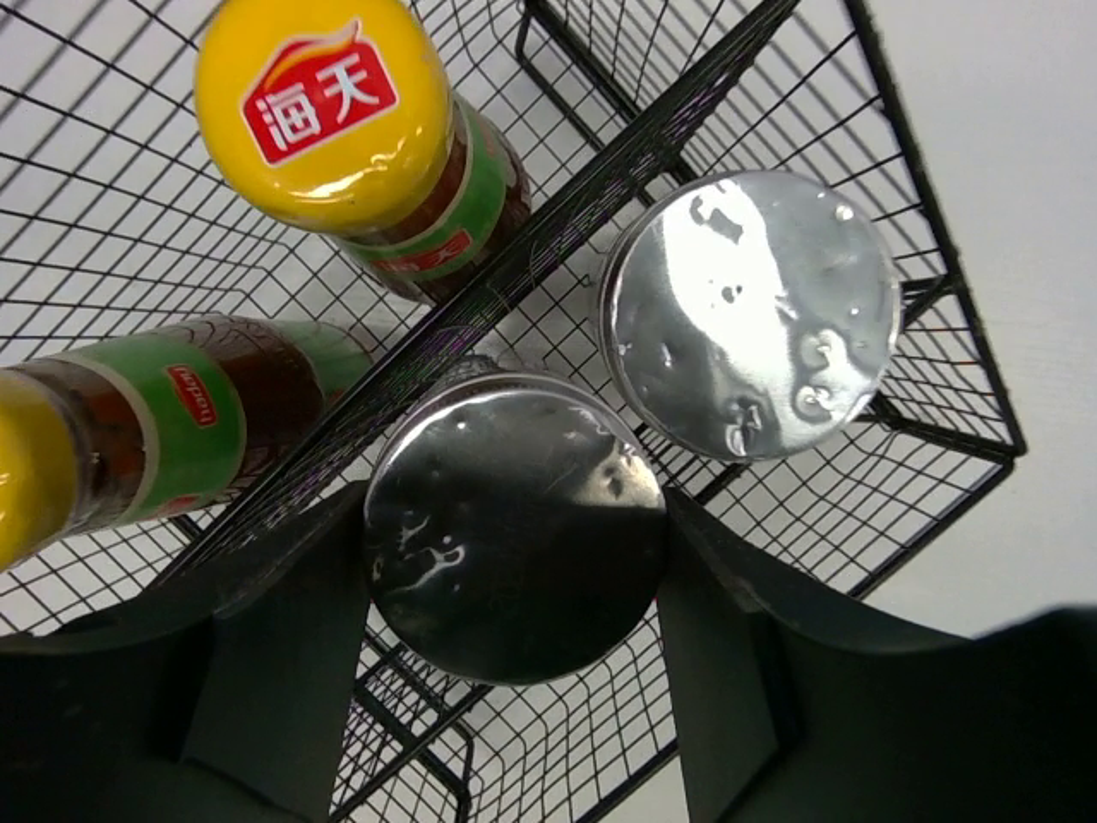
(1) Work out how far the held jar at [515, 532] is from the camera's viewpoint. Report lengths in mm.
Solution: 120 millimetres.
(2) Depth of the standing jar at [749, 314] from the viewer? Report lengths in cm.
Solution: 13 centimetres.
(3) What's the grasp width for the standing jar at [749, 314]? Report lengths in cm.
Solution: 6 centimetres.
